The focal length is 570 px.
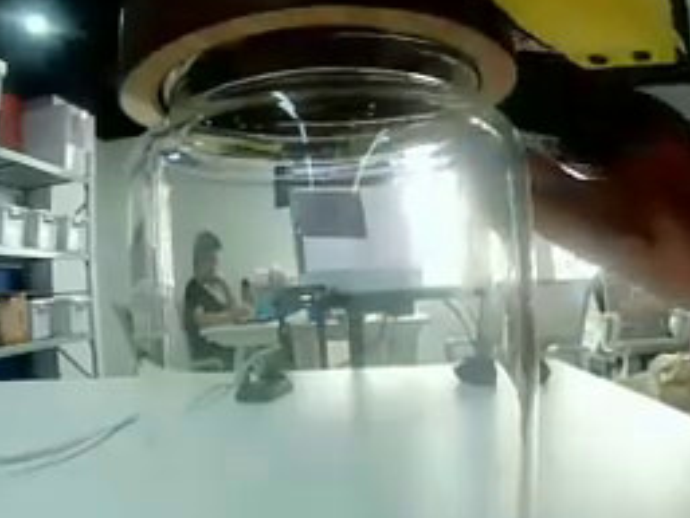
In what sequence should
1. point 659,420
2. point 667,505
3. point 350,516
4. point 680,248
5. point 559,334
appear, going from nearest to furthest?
point 350,516
point 680,248
point 667,505
point 659,420
point 559,334

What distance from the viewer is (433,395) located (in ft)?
0.281

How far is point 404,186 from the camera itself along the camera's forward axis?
8.6 cm

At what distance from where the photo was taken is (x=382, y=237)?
84 mm

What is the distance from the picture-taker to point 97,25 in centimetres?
345.7

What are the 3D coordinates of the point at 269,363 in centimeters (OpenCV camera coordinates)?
(-1.1, 1.5, 8.2)

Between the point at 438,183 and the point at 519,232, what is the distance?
0.72 inches

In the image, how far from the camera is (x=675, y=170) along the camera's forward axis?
0.575 ft

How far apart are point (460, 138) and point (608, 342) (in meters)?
3.365

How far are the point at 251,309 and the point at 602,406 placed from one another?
524 mm

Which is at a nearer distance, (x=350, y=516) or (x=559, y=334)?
(x=350, y=516)

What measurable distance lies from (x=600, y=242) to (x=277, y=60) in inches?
6.01

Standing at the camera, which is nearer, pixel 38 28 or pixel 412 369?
pixel 412 369

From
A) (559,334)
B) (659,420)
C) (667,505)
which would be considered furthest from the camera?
(559,334)

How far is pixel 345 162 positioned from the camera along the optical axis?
0.280ft

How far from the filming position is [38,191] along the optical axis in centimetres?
349.7

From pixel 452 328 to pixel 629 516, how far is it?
9.07 inches

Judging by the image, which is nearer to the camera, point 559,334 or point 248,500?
point 248,500

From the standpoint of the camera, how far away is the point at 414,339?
0.085 meters

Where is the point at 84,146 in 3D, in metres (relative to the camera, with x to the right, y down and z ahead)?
(-1.805, -0.869, 3.685)

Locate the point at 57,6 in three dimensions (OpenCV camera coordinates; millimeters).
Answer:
(-1820, -1763, 3149)

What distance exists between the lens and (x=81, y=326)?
3.380 meters

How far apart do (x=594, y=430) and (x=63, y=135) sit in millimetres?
3762
